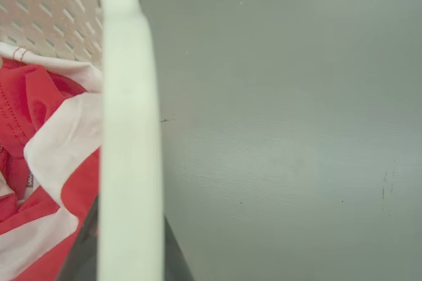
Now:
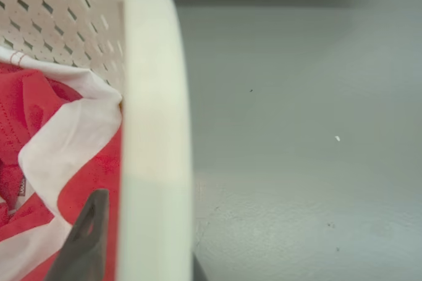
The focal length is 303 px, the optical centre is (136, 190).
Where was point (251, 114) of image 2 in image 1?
out of view
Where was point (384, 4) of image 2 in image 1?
out of view
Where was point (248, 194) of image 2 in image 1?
out of view
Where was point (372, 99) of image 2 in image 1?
out of view
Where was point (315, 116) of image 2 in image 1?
out of view
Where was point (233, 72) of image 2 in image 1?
out of view
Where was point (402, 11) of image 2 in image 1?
out of view
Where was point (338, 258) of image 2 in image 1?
out of view
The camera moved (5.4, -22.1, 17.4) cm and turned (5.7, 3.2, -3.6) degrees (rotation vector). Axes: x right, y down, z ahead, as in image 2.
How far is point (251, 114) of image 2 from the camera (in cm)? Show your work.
Match in image 1: out of view, so can't triangulate
Estimated depth ~ 19.7 cm
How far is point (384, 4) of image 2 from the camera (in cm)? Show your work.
Match in image 1: out of view, so can't triangulate
Estimated depth ~ 18.8 cm
